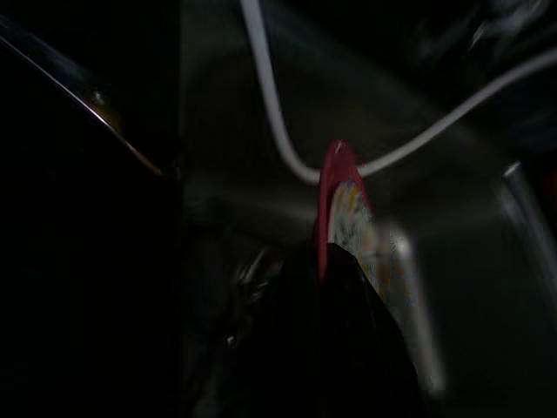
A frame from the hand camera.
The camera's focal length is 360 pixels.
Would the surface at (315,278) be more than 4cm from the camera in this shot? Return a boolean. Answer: true
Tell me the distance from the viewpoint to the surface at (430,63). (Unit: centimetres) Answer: 35.6cm, roughly.
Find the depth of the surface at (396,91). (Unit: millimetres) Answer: About 350mm.
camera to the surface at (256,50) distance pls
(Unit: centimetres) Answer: The camera is 25.1cm from the surface at (256,50).
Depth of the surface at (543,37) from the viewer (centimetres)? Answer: The surface at (543,37) sits about 32.2cm away.
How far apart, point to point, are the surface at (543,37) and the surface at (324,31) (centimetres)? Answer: 20.2cm or so.
